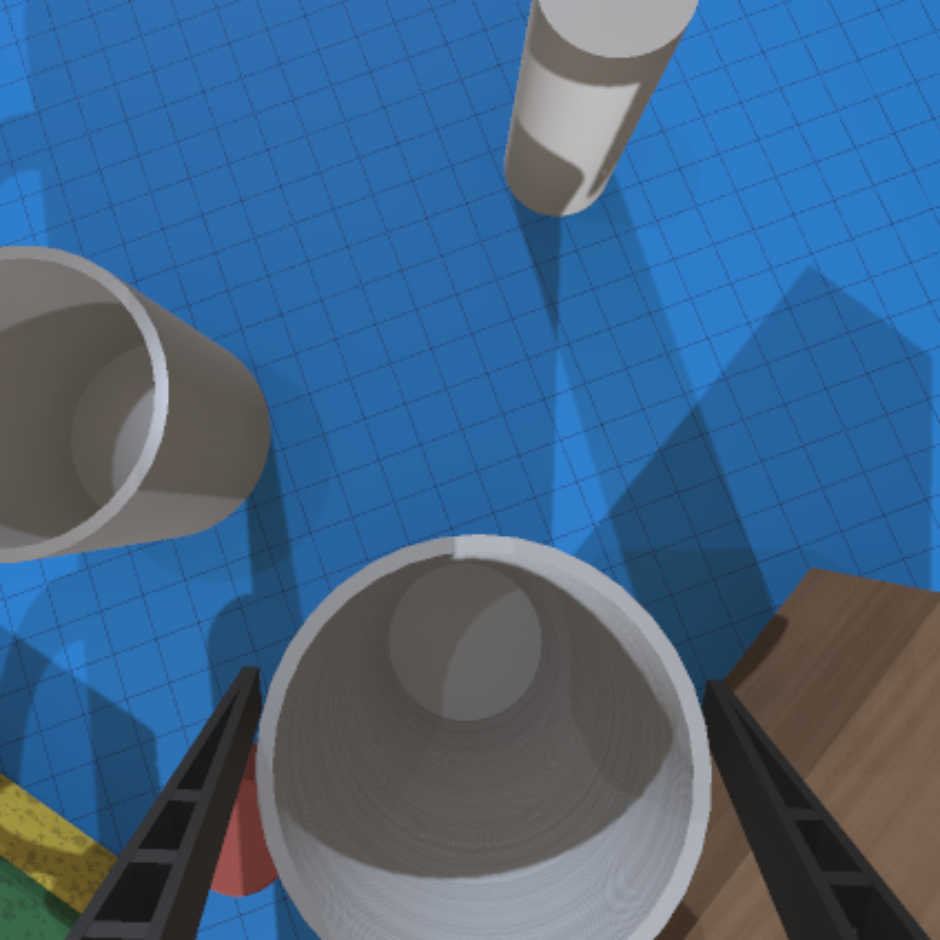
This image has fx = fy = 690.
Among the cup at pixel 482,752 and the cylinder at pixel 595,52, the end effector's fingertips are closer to the cup.
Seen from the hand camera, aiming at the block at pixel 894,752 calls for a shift down.
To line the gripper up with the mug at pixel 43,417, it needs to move 13 centimetres to the left.
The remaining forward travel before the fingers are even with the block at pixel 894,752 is 2 centimetres.
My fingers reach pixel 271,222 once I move 7 centimetres to the left, 7 centimetres up and 15 centimetres forward.
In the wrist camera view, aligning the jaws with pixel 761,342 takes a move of 10 centimetres to the right and 3 centimetres up.
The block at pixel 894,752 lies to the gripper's right.
